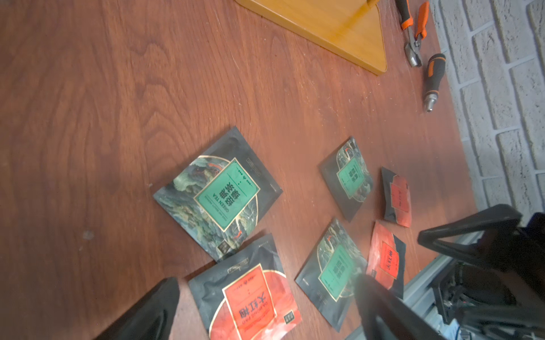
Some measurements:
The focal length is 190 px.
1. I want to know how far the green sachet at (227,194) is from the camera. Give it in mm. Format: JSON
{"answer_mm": 173}
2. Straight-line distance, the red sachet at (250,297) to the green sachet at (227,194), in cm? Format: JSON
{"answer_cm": 9.1}
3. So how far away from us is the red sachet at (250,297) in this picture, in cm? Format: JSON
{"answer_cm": 17.4}
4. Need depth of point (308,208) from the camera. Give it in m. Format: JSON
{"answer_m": 0.223}
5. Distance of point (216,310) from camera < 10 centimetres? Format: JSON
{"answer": false}
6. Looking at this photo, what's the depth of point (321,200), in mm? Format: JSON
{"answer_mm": 235}
